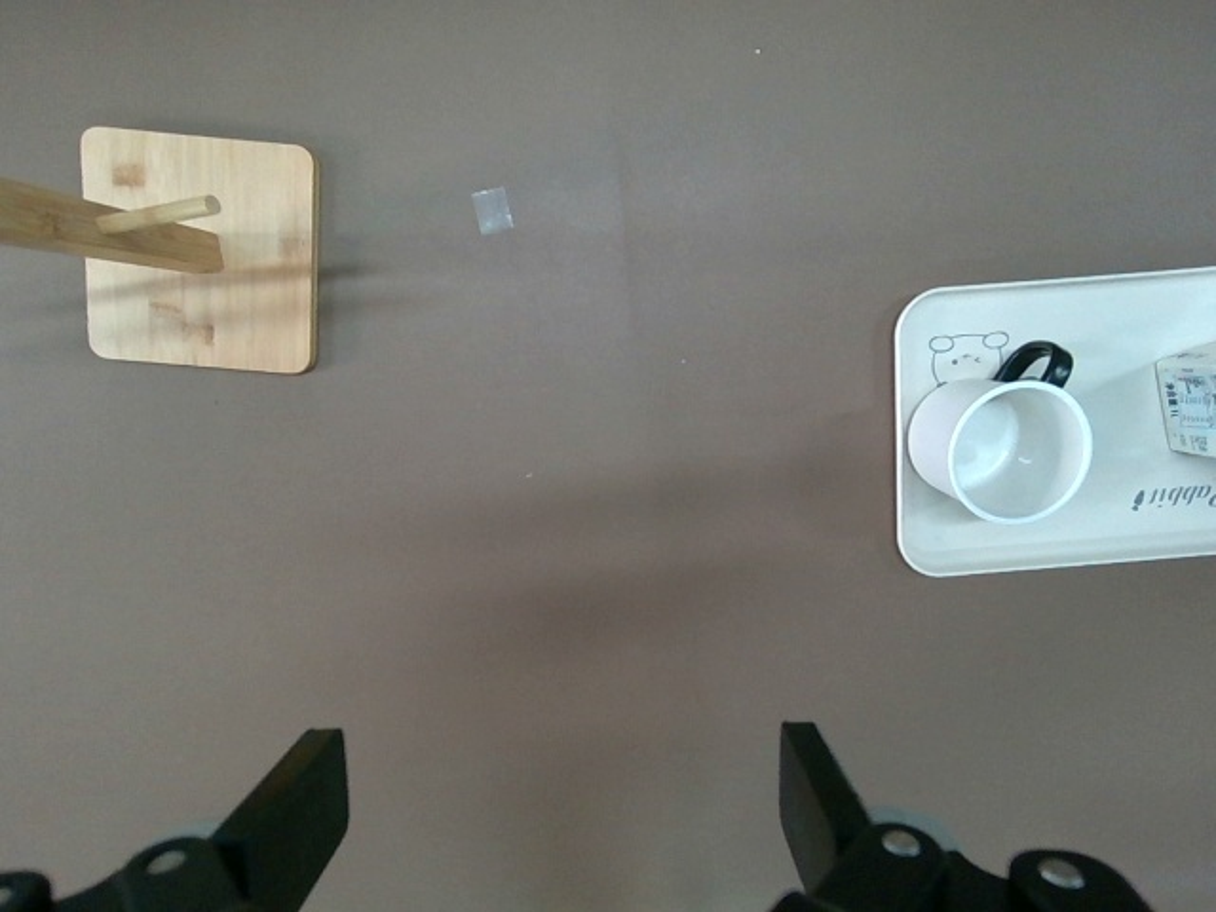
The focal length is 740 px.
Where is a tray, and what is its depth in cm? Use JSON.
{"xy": [1146, 498], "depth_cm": 57.1}
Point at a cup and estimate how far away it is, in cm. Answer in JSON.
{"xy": [1002, 445], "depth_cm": 56.1}
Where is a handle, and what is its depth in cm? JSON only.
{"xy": [1028, 356], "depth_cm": 53.6}
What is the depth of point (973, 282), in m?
0.540
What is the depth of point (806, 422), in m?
0.557
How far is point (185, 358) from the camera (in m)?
0.533
